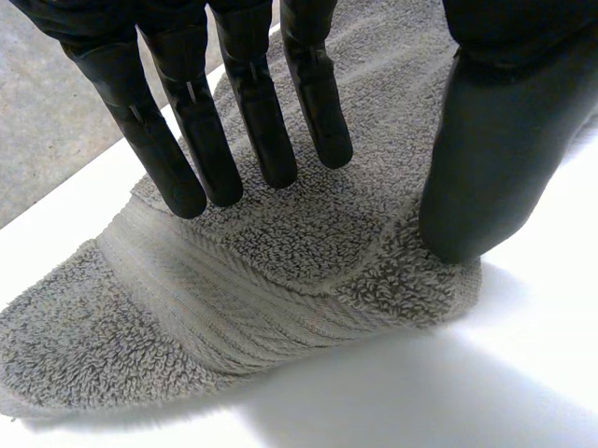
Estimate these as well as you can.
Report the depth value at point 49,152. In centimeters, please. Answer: about 54.9 cm
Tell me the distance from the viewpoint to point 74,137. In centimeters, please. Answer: about 56.5 cm
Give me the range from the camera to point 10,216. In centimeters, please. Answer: about 53.5 cm
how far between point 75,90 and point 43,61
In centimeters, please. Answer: about 5.0 cm
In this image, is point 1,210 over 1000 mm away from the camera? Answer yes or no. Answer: no
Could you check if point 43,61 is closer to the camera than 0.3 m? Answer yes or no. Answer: no
